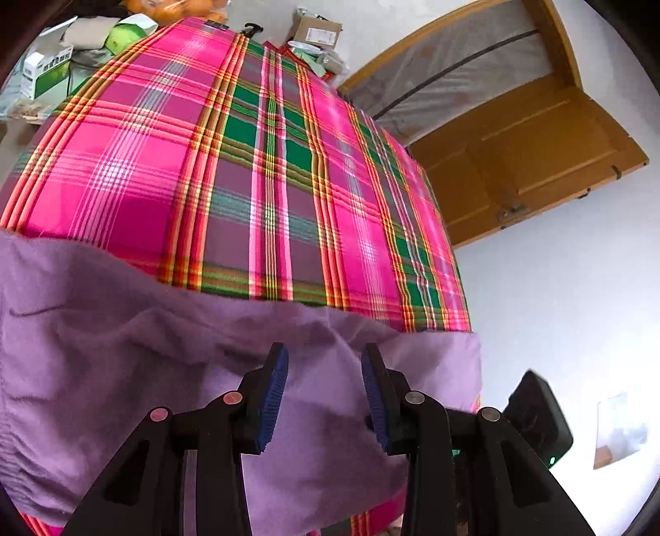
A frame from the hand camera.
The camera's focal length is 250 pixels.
(1) The surface at 471,366 — depth? No need to be exact. Spell it out.
Solution: four hundred twenty-two millimetres
(2) The surface at 449,83 and the surface at 261,69: which of them is farther from the lens?
Solution: the surface at 449,83
(3) how far the surface at 327,125 from the surface at 471,366
No need to be exact. Spell it out.
Solution: five hundred five millimetres
(4) Looking at this photo, what's the depth of the surface at 128,165? No need to be exact. Spell it out.
Solution: one hundred thirty-one millimetres
(5) Need the farther of the surface at 476,169 and the surface at 251,106 from the camera.
Solution: the surface at 476,169
